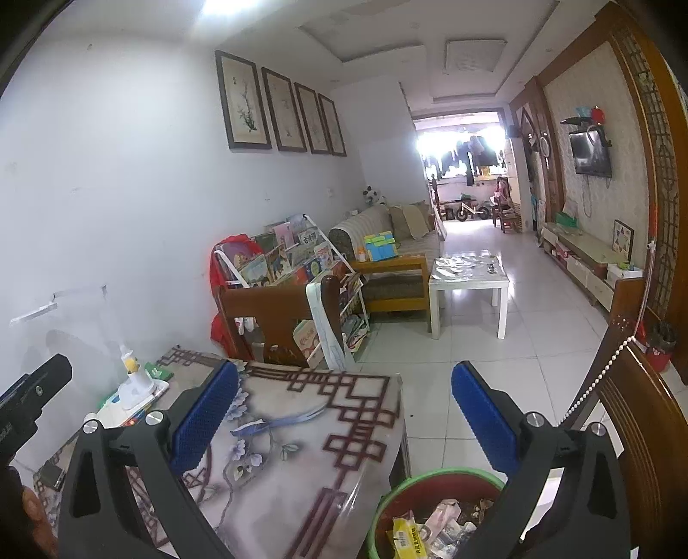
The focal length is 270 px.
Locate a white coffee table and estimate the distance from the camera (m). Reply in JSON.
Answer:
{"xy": [469, 280], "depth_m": 1.595}

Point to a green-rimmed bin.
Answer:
(434, 512)

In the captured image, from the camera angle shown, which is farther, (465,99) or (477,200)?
(477,200)

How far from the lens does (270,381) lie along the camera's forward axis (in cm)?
61.5

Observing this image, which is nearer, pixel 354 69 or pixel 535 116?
pixel 354 69

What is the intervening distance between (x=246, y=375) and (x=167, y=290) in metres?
0.591

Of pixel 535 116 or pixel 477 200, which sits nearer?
pixel 535 116

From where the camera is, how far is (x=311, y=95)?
2.129 metres

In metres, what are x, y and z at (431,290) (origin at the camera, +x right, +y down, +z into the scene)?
(0.585, 0.003, 1.706)

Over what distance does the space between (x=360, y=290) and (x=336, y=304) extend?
138.1 centimetres

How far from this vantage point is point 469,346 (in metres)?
1.660

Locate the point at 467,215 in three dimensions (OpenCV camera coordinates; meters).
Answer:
(2.743, -1.659, 5.263)

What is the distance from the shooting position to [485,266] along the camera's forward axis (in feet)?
5.690

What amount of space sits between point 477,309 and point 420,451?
4.635ft

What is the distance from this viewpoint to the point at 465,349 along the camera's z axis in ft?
5.377

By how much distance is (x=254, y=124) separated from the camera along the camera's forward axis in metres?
1.413

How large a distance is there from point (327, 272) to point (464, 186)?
15.865 feet

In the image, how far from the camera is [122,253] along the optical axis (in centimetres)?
72.9

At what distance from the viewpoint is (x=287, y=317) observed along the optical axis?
2.201ft
